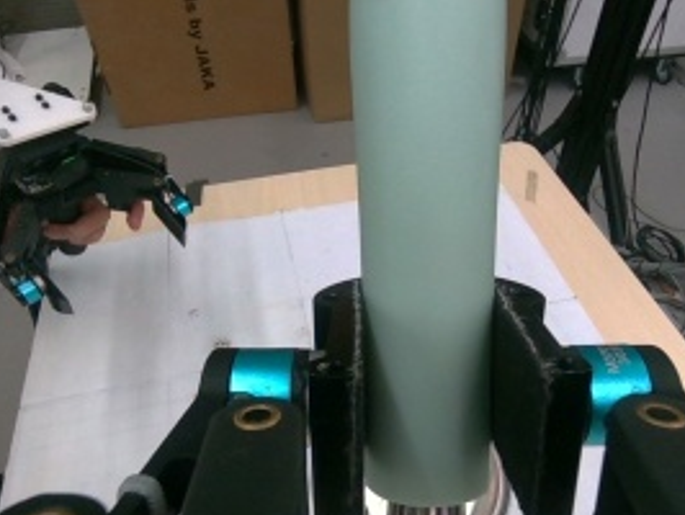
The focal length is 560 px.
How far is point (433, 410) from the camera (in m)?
0.093
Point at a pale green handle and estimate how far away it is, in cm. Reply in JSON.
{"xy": [428, 42], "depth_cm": 7.9}
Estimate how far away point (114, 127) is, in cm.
194.9
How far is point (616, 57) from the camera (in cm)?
122.1
